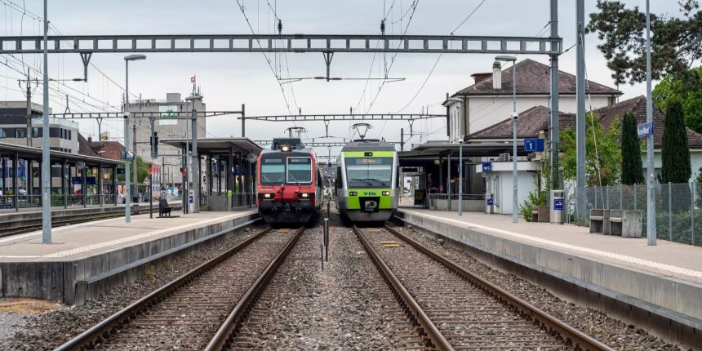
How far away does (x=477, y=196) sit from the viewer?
4931 centimetres

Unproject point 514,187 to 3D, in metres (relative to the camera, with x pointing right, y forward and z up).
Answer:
(5.98, 29.48, -0.43)

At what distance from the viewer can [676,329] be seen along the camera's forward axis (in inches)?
357

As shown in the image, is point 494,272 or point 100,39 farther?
point 100,39

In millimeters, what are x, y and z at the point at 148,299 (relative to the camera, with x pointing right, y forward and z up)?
(-3081, 12283, -1886)

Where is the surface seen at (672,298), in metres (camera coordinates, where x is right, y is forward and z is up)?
(3.87, 9.74, -1.48)

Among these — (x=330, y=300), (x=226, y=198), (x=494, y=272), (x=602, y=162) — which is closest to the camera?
(x=330, y=300)

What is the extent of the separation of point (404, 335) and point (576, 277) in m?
4.18

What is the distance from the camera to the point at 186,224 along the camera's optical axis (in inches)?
1119

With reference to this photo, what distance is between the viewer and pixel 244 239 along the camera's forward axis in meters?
28.7

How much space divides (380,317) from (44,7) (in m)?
11.8

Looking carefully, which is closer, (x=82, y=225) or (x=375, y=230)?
(x=82, y=225)

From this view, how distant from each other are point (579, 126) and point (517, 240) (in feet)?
26.7

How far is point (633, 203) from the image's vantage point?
2267cm

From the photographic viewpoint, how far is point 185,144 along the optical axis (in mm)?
43684

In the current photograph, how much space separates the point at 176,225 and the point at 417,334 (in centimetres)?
1930

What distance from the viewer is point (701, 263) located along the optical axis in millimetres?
13593

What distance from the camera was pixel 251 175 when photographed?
57.4 m

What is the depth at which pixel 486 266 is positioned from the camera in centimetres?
1906

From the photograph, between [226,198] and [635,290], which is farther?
[226,198]

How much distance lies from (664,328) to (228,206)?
3764cm

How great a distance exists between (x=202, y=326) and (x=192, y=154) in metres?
29.4

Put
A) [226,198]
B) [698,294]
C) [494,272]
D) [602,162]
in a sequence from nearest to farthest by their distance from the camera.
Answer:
[698,294] → [494,272] → [602,162] → [226,198]
